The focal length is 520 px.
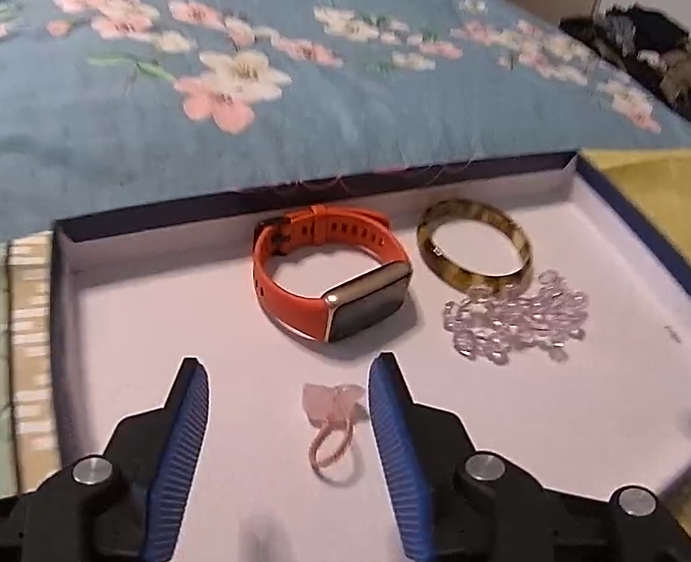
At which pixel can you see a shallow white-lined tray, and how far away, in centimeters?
(323, 190), 23.5 centimeters

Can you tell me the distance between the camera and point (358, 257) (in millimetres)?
242

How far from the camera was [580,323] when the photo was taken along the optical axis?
239 mm

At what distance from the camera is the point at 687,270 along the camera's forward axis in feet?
0.800

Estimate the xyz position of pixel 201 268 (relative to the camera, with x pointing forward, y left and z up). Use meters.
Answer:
(0.221, 0.062, 0.005)

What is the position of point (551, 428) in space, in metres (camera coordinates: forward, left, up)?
(0.197, -0.085, -0.061)

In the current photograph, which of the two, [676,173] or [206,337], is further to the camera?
[676,173]

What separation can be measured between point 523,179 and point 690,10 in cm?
169.8

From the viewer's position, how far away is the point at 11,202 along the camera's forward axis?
0.318 metres

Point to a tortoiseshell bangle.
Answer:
(478, 279)

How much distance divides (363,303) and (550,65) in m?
0.712

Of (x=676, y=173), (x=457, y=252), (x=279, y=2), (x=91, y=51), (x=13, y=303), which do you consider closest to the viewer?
(x=13, y=303)

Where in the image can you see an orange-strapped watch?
[283,275]

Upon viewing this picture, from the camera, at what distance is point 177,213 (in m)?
0.210

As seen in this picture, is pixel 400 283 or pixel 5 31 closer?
pixel 400 283

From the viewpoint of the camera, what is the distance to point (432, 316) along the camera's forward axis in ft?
0.741

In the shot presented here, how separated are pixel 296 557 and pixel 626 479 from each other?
5.35 inches

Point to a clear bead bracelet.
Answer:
[517,319]

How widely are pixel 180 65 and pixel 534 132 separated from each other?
378mm

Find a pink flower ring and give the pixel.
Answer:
(331,425)

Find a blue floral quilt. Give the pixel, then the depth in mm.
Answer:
[111,89], 394 mm

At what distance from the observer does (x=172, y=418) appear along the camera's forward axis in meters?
0.094

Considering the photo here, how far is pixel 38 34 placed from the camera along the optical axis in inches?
17.22
